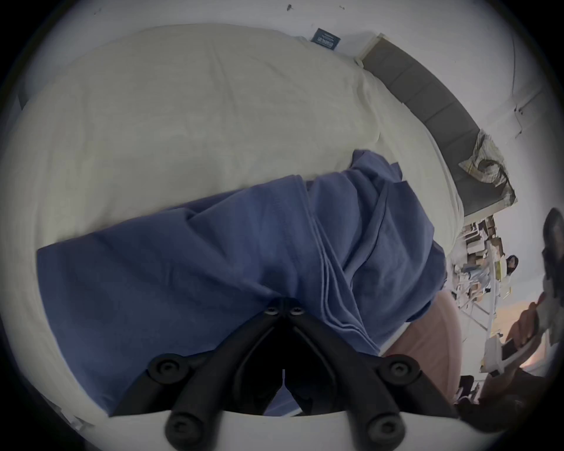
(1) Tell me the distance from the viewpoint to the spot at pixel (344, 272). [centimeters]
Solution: 14.1 cm
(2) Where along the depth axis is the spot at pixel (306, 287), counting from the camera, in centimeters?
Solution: 11.7 cm
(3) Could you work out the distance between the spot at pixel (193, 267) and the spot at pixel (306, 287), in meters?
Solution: 0.080 m
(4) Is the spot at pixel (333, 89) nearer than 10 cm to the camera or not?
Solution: No
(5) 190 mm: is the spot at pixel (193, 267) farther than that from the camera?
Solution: No
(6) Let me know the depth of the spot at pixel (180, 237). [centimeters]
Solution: 9.3 cm
